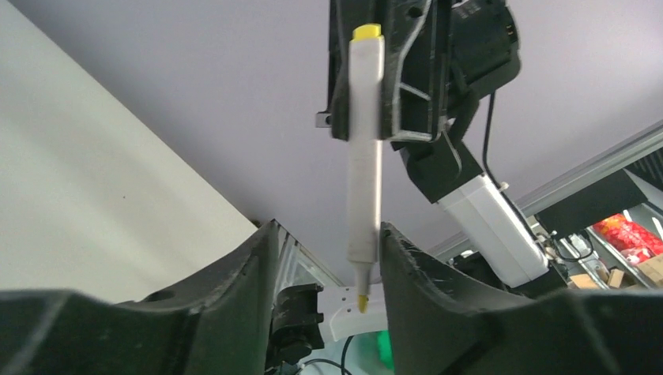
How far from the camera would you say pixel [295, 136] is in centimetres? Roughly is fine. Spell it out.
sixty-nine centimetres

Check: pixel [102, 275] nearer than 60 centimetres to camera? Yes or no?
yes

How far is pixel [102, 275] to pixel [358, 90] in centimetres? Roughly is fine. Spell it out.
forty-four centimetres

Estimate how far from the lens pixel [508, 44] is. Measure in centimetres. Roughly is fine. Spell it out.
twenty-six centimetres

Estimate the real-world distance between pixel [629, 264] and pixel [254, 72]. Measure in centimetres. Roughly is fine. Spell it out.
three hundred eighty-four centimetres

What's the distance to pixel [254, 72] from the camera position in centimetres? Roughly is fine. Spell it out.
sixty-three centimetres

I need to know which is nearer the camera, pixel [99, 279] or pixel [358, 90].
pixel [358, 90]

